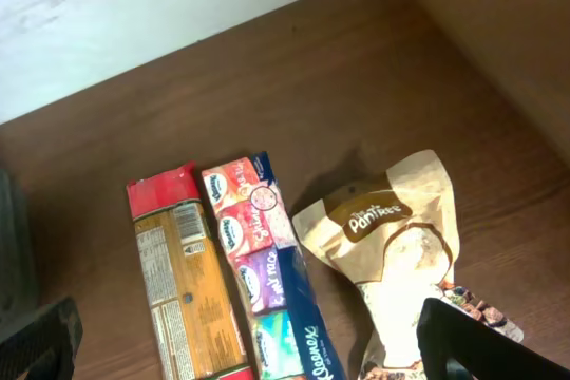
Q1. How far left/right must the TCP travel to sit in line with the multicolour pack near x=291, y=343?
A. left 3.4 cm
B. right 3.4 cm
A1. B

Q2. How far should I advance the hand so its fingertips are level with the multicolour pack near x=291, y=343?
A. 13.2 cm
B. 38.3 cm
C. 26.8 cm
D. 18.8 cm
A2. A

